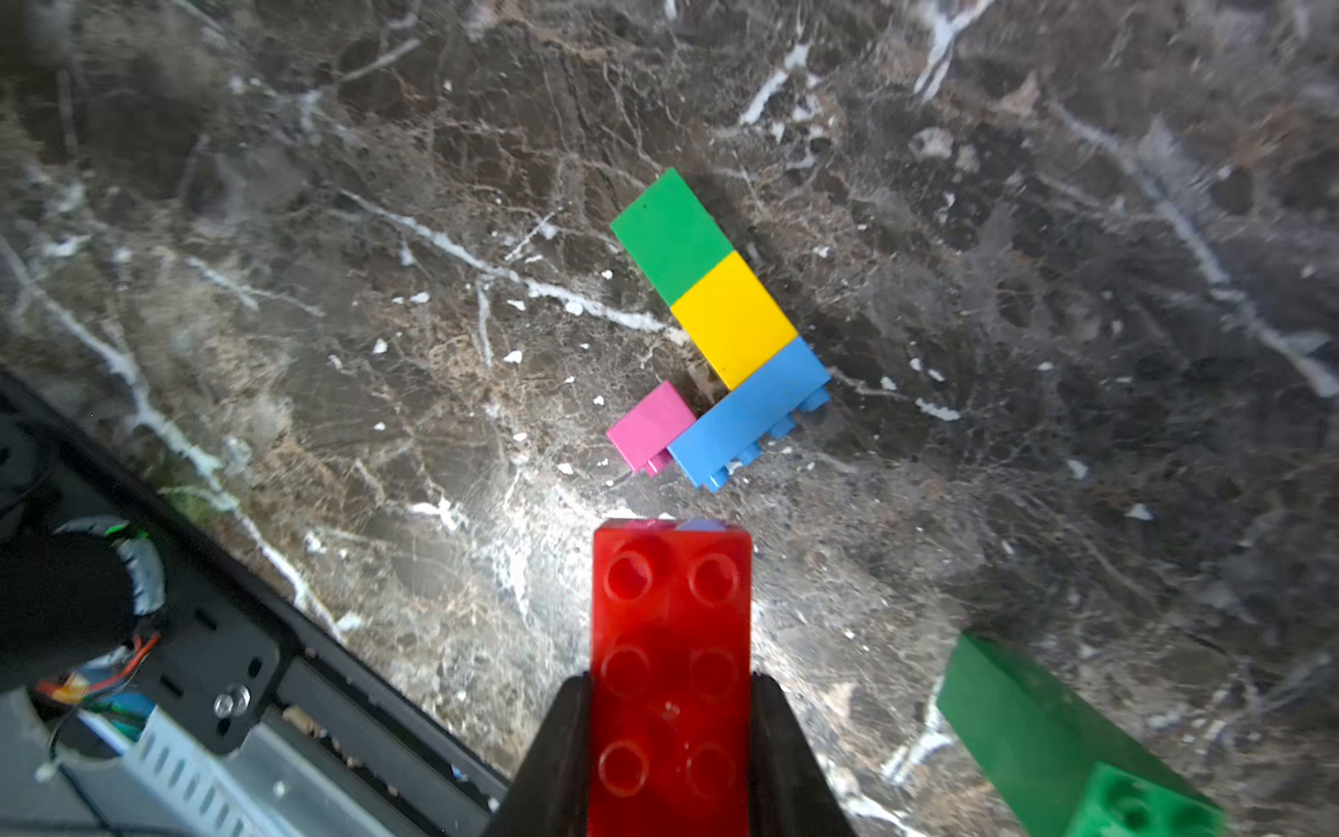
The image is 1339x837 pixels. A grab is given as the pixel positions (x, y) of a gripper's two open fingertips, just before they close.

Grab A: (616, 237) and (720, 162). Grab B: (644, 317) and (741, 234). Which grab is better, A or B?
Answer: B

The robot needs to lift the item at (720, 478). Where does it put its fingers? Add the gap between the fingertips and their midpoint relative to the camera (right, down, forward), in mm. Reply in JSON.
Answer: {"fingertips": [[669, 340], [752, 259]], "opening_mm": 47, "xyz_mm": [20, -51, 201]}

